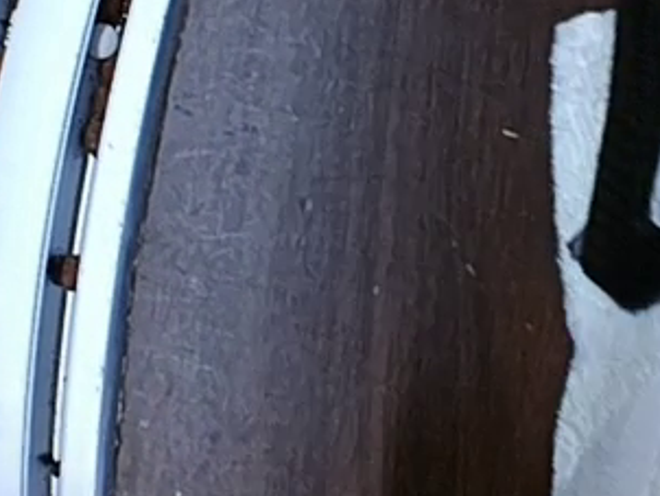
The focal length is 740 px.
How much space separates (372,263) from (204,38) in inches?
2.37

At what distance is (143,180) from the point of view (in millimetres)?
156

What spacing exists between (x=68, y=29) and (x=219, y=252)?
62 millimetres

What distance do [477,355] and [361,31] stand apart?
7.1 cm

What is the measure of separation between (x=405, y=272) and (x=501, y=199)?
0.081ft

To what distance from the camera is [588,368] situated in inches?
5.71

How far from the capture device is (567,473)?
0.15 m

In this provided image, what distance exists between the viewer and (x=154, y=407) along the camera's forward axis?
0.15 m

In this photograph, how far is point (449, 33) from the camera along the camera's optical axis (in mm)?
150

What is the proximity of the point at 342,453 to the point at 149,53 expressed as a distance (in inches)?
3.70

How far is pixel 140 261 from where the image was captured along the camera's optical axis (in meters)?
0.16

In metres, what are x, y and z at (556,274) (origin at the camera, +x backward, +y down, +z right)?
(-0.147, 0.006, 0.046)

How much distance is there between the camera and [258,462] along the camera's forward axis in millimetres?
153

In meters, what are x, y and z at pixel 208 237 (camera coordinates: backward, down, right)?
(-0.154, -0.002, -0.025)

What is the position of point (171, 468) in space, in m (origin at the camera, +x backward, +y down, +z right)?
(-0.155, 0.048, -0.035)

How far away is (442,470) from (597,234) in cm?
6.0

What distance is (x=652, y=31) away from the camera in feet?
0.35

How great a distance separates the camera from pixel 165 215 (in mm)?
155
